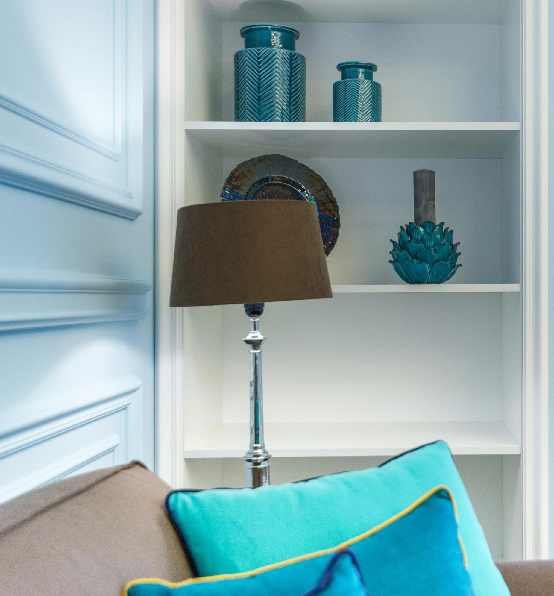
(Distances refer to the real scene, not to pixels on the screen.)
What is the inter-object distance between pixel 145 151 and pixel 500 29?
1279mm

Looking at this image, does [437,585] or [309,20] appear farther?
[309,20]

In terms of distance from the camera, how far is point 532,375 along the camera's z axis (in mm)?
1565

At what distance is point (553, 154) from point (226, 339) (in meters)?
1.18

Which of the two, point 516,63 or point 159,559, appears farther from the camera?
point 516,63

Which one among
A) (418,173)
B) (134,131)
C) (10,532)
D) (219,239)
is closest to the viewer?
(10,532)

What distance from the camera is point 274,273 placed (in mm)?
1100

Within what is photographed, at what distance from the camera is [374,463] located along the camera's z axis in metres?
1.92

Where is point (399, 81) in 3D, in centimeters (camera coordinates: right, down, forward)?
(42, -73, 195)

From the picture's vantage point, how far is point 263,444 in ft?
4.34

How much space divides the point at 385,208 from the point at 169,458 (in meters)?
1.07

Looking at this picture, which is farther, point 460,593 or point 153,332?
point 153,332

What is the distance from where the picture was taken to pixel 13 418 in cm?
86

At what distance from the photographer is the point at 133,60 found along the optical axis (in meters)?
1.38

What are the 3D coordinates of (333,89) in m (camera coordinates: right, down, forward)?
(0.17, -0.63, 1.74)

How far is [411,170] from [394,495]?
1433 mm

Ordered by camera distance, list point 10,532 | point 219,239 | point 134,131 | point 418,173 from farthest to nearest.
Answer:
point 418,173, point 134,131, point 219,239, point 10,532

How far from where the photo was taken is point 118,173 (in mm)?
1277

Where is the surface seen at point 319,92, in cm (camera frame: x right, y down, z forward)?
(14, -70, 195)

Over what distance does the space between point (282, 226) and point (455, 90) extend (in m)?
1.15

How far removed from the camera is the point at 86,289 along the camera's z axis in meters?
1.09

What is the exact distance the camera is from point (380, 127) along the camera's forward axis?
5.18ft

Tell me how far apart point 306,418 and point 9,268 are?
4.22ft
